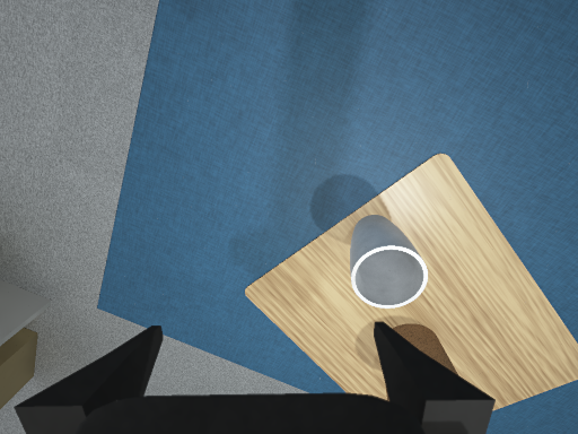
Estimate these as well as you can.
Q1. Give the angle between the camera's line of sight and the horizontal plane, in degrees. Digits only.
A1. 66

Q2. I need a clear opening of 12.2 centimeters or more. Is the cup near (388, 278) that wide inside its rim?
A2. No

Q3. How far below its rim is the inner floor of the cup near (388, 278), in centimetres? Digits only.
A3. 8.9

